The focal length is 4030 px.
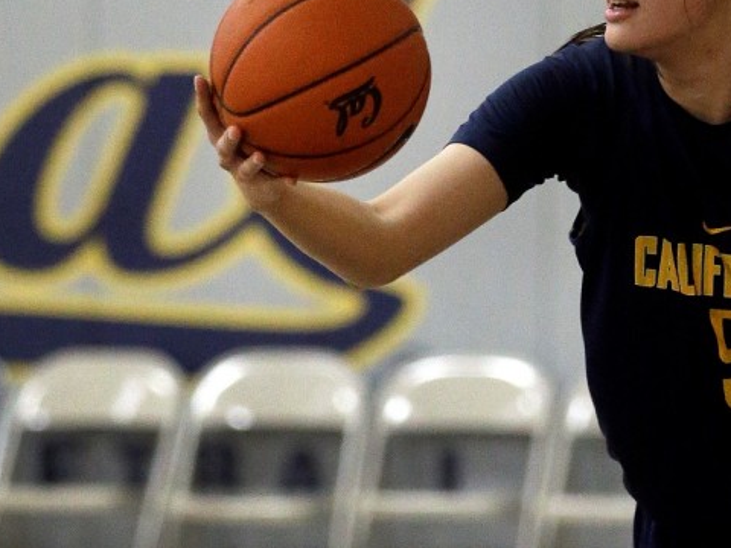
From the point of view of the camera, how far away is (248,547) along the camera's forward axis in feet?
49.5

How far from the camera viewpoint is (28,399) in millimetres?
14936

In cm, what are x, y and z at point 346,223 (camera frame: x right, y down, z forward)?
(-2, -6, 468)

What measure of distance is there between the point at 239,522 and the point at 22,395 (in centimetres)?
94

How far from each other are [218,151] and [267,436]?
1059cm

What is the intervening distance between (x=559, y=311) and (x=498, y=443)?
0.56 metres

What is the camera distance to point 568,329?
48.7ft

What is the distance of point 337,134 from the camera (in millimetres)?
4754

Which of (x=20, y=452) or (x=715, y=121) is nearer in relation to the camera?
(x=715, y=121)

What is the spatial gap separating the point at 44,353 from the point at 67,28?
1285 mm

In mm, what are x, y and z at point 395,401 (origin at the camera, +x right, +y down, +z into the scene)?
(106, 453, 14342)

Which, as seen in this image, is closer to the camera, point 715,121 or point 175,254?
point 715,121

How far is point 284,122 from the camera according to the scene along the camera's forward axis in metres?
4.62

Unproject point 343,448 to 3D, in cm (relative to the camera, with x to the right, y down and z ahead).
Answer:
(-8, 64, 1476)

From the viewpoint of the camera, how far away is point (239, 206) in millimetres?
15432

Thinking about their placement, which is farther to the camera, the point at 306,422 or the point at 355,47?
the point at 306,422

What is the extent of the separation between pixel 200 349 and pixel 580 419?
2111 millimetres

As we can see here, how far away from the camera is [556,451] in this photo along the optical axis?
47.6 feet

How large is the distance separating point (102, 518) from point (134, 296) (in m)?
0.90

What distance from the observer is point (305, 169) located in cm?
469

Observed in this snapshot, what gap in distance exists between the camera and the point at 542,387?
14.2 m
